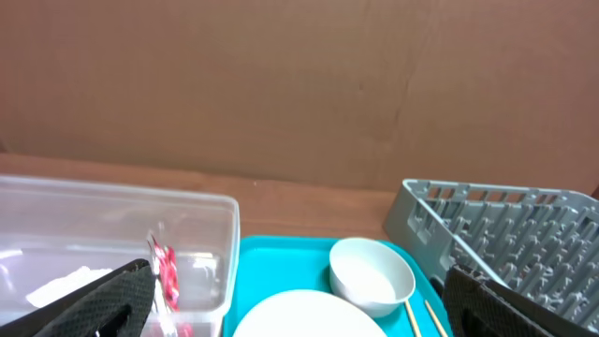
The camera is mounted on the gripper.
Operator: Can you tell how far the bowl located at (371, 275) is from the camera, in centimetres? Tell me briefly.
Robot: Close to 46.1 centimeters.
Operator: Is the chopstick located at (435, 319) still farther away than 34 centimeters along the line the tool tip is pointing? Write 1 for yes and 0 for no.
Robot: 0
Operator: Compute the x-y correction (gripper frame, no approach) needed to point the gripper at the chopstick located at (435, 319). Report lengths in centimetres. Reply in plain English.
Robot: Needs 18.6 centimeters to the right and 29.5 centimeters down to point at the chopstick located at (435, 319).
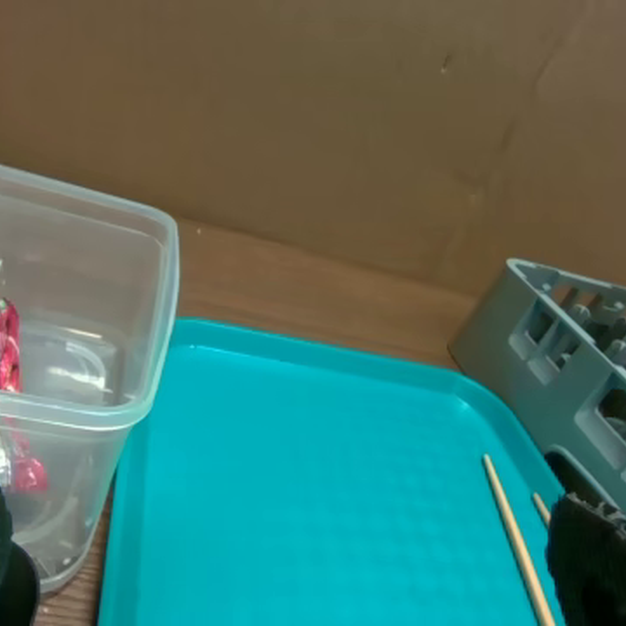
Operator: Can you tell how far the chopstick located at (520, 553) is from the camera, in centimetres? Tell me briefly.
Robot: Close to 34.0 centimeters.
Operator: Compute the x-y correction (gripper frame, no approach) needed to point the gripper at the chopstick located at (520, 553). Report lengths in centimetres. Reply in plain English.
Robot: Needs 14.5 centimeters to the right and 20.7 centimeters down to point at the chopstick located at (520, 553).
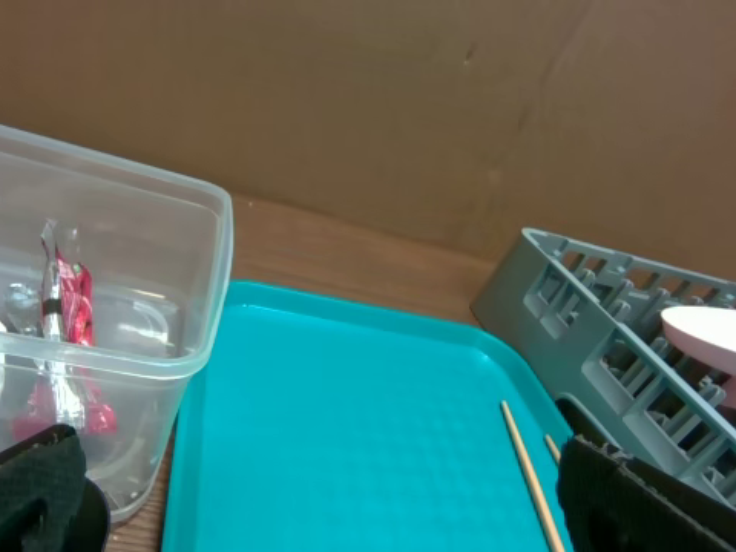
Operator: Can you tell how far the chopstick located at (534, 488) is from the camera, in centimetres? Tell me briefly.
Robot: Close to 34.0 centimeters.
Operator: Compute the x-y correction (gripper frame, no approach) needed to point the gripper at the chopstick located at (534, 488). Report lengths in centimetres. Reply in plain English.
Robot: Needs 14.5 centimeters to the right and 20.7 centimeters down to point at the chopstick located at (534, 488).
